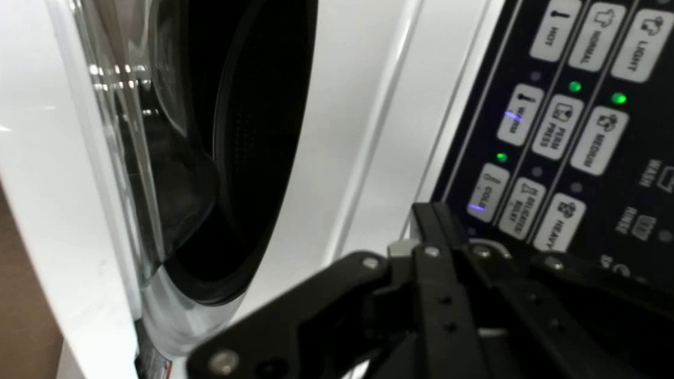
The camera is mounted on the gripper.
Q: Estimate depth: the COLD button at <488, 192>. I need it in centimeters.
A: 18.3 cm
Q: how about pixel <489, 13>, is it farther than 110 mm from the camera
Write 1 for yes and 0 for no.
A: 1
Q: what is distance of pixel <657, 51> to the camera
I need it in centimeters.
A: 14.3 cm
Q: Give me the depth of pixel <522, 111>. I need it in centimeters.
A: 17.3 cm
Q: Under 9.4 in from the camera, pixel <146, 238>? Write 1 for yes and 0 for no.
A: 0
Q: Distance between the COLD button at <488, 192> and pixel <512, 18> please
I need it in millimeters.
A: 72 mm
